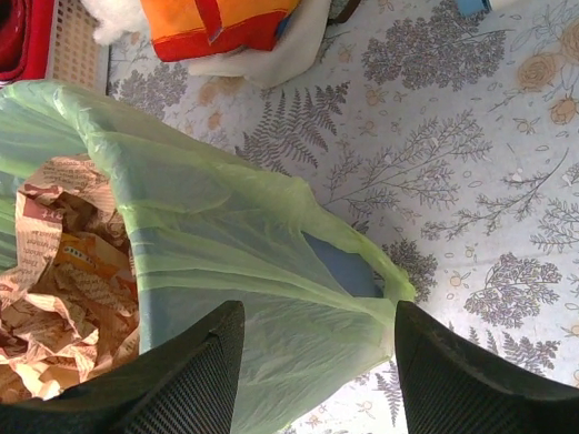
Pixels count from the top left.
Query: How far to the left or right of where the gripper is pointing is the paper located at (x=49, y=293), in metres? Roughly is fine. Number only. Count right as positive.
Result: -0.12
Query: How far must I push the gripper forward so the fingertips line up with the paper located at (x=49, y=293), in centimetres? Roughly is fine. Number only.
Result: 3
